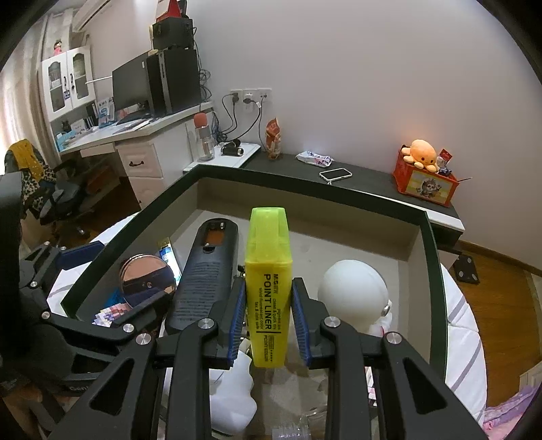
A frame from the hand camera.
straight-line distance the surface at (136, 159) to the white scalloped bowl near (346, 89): not in frame
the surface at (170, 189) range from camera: 21.7 centimetres
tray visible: yes
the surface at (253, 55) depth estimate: 81.3 centimetres
